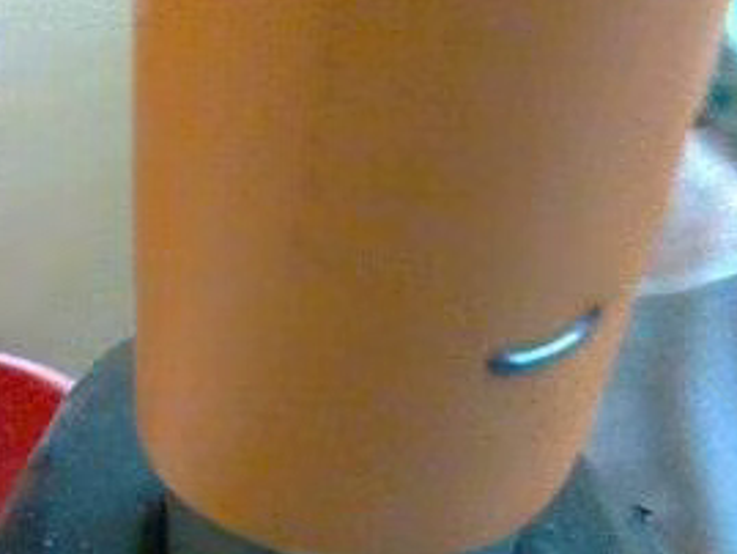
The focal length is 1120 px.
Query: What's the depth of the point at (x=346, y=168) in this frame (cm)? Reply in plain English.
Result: The camera is separated from the point at (x=346, y=168) by 5.4 centimeters.
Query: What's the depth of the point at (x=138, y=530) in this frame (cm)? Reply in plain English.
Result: The camera is separated from the point at (x=138, y=530) by 6.6 centimeters.
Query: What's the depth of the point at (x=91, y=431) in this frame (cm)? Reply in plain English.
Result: The camera is separated from the point at (x=91, y=431) by 7.2 centimeters.
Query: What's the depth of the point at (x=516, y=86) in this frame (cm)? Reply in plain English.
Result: The camera is separated from the point at (x=516, y=86) by 5.2 centimeters.
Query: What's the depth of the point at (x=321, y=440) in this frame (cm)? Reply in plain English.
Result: The camera is separated from the point at (x=321, y=440) by 5.5 centimeters.
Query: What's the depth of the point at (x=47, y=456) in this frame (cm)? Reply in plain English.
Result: The camera is separated from the point at (x=47, y=456) by 7.1 centimeters.
